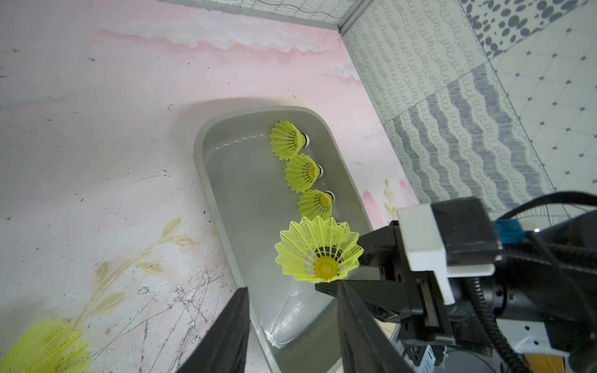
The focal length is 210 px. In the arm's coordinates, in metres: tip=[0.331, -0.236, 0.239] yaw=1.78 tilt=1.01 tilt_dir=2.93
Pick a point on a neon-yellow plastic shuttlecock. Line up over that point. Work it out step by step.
Neon-yellow plastic shuttlecock: at (318, 249)
Where the gripper would land: (200, 287)
Gap right in the image ≈ 0.068 m
Gap up in the image ≈ 0.032 m
Image right, in the arm's axes = (cos(yaw), sin(yaw)) = (cos(1.78), sin(1.78)) = (-0.208, 0.978)
Image up, in the arm's axes = (-sin(yaw), cos(yaw)) = (-0.978, -0.208)
Move = gap right × image right + gap up × image up = 0.068 × (-0.208, 0.978) + 0.032 × (-0.978, -0.208) = (-0.045, 0.060) m
New position = tip + move = (0.331, -0.236) + (-0.045, 0.060) = (0.286, -0.176) m
Length of the move = √((-0.045)² + 0.060²) = 0.075 m
Lined up already (within 0.02 m)? 0.075 ≥ 0.02, so no
